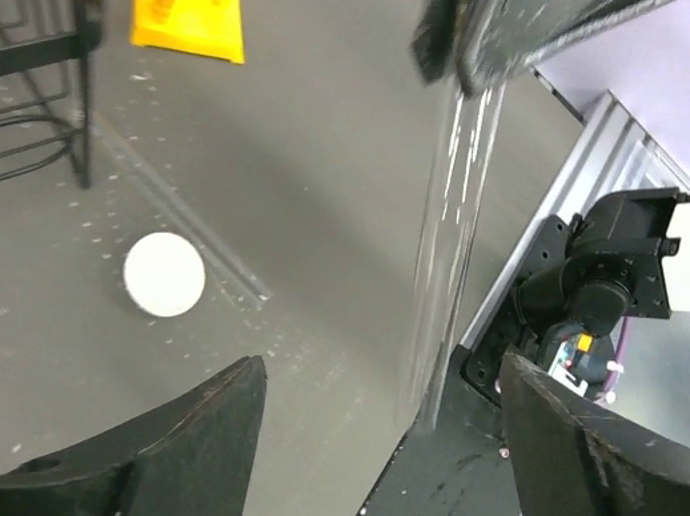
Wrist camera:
How far to the side of the end effector does the rack at 1,48 lie?
[A] 13.9cm right
[B] 13.9cm left
B
How far must I push the gripper forward so the fingertips line up with the rack at 1,48?
[A] 19.5cm
[B] 10.9cm
B
How much space is there between your fingertips and the small white round disc at 164,267?
[A] 16.1cm
[B] 22.8cm
[C] 8.0cm
[D] 11.4cm
B
